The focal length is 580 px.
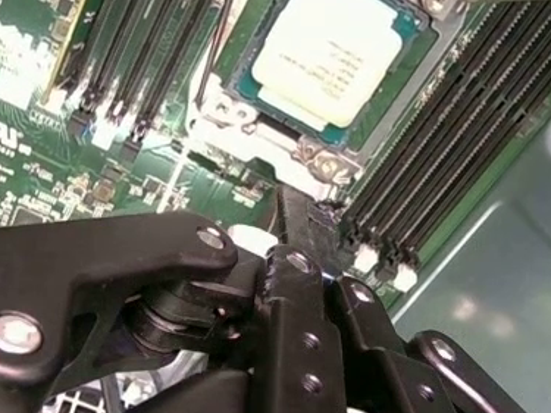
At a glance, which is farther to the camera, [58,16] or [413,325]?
[413,325]

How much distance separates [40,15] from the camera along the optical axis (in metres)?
0.208

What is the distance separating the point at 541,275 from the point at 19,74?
201mm

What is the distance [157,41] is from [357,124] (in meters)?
0.081

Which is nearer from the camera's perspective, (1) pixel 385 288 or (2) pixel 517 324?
(2) pixel 517 324

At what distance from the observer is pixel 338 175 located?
0.237 m

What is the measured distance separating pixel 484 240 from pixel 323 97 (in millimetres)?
88

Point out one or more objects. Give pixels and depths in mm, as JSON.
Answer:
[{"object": "cpu", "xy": [331, 52], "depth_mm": 210}]

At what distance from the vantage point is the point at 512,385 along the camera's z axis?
189 millimetres

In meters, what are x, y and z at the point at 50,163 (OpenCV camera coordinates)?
(-0.091, -0.017, 0.233)

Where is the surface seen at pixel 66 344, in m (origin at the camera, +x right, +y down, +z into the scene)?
(-0.026, 0.017, 0.071)

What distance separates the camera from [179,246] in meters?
0.105

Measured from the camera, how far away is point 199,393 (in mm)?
78

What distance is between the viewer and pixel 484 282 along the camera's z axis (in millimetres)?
227

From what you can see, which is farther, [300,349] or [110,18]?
[110,18]

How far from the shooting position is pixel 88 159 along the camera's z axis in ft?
0.766

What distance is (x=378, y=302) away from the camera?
132 millimetres

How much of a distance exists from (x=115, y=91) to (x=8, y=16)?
0.146ft
